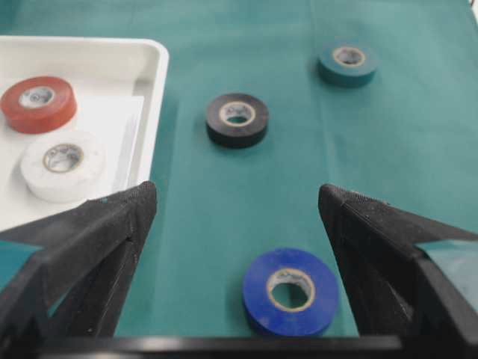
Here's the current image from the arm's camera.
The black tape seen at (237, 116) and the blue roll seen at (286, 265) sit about twenty centimetres from each other.
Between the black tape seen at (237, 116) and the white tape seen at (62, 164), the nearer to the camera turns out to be the white tape.
